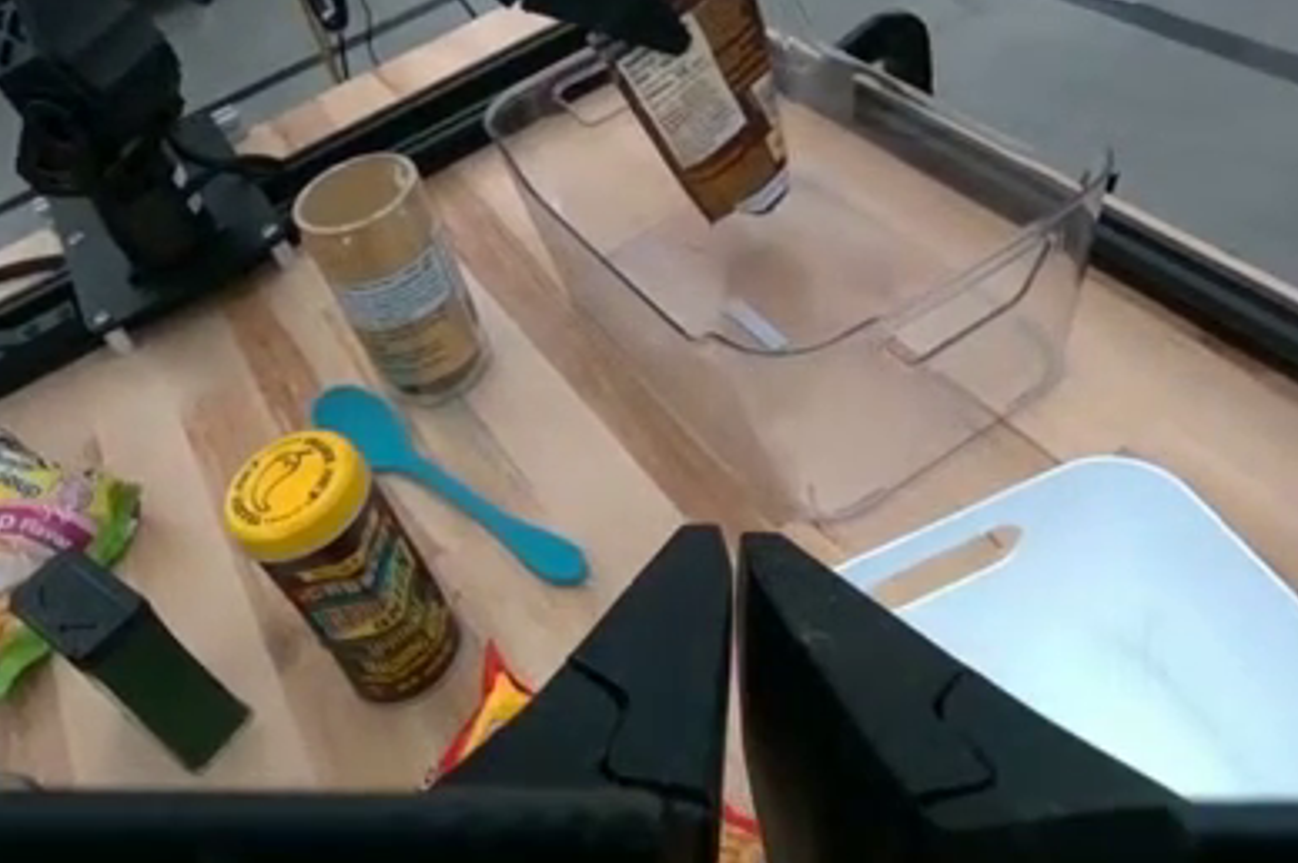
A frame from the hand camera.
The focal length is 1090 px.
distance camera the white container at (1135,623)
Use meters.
0.361 m
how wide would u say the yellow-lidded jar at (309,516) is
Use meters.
0.044 m
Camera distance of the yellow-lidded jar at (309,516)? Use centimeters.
35.4 cm
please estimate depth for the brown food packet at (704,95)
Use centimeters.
50.6 cm
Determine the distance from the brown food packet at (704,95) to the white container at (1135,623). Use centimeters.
29.2 cm
